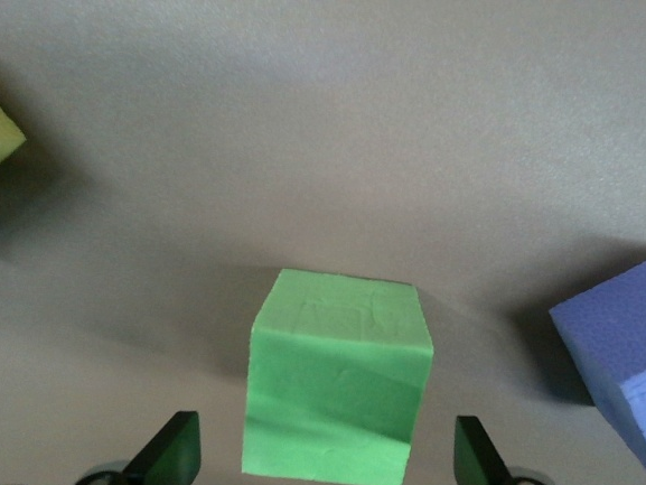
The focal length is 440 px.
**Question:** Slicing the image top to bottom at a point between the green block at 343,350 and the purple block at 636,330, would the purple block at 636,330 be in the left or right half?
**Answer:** Right.

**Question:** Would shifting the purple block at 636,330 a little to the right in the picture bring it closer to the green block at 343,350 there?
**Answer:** No.

